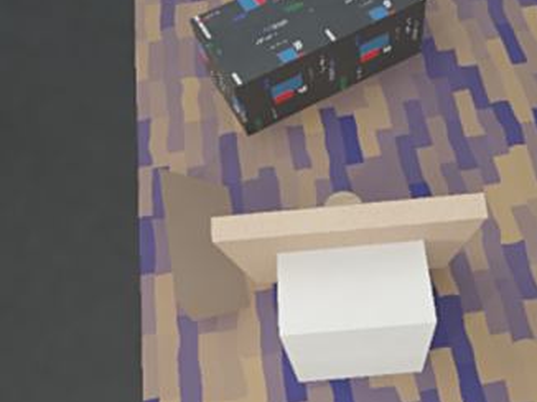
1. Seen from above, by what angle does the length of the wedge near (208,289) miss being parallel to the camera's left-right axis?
Approximately 79 degrees
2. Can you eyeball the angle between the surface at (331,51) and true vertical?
Approximately 1 degree
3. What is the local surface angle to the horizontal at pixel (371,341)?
Approximately 90 degrees
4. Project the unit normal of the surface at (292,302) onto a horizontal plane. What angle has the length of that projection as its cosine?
Approximately 90 degrees
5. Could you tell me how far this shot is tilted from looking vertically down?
Approximately 31 degrees
